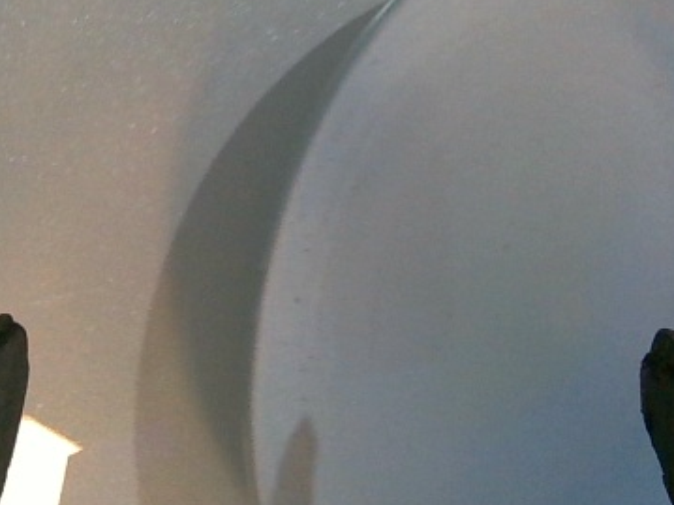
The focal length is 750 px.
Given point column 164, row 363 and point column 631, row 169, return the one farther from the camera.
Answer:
point column 631, row 169
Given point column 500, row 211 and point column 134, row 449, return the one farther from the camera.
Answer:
point column 500, row 211
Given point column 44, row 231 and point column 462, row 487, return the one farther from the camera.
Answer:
point column 462, row 487
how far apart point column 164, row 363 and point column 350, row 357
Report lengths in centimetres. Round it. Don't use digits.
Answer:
four centimetres
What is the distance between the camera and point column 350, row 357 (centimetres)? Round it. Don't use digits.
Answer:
sixteen centimetres
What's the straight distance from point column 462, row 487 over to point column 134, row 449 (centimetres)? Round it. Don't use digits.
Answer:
eight centimetres
